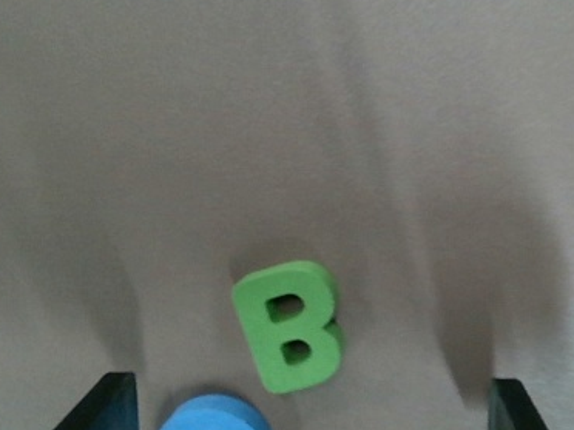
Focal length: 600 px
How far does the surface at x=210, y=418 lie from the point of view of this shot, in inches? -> ~6.5 in.
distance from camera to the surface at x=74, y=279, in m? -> ~0.172 m.
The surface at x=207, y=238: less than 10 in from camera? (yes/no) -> Yes.
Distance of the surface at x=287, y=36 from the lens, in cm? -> ~14.8 cm.
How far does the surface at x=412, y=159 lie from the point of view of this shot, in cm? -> ~14.8 cm.
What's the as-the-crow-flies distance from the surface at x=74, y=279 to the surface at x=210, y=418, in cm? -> ~5.3 cm.
